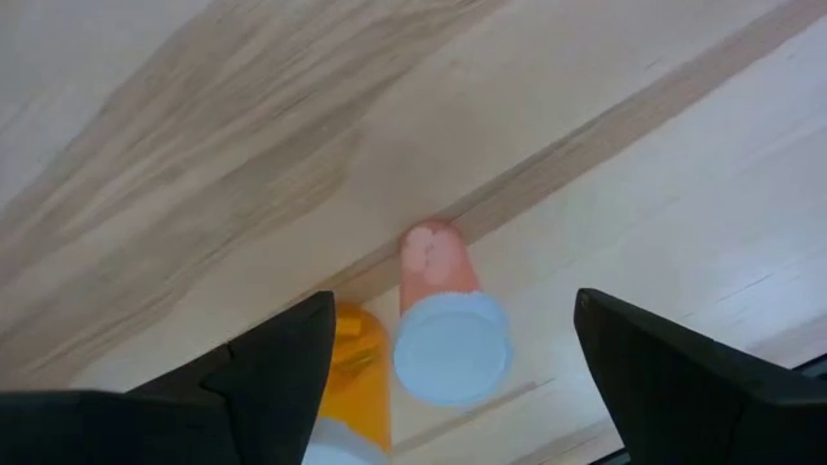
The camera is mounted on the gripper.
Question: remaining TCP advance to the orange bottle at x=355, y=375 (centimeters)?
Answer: I'd say 1.3 centimeters.

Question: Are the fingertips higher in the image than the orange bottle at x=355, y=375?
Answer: Yes.

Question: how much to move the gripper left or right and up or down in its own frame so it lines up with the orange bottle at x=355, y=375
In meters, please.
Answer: It's 0.030 meters to the left and 0.032 meters down in the gripper's frame.

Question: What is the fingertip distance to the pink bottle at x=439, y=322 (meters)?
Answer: It measures 0.019 meters.

